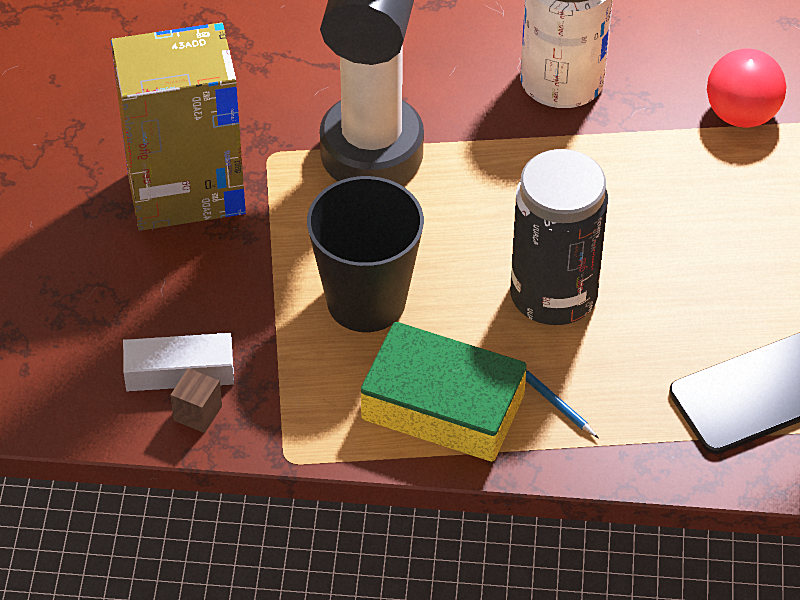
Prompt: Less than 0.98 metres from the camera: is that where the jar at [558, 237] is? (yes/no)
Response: No.

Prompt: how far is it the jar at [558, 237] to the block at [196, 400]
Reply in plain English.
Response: The distance from the jar at [558, 237] to the block at [196, 400] is 0.30 metres.

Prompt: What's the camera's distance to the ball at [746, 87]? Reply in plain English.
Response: Looking through the camera, the ball at [746, 87] is about 2.03 metres away.

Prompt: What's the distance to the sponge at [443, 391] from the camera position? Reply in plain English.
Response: The distance from the camera to the sponge at [443, 391] comes out to 1.86 metres.

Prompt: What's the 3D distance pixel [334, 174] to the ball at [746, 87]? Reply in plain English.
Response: Pixel [334, 174] and the ball at [746, 87] are 0.35 metres apart.

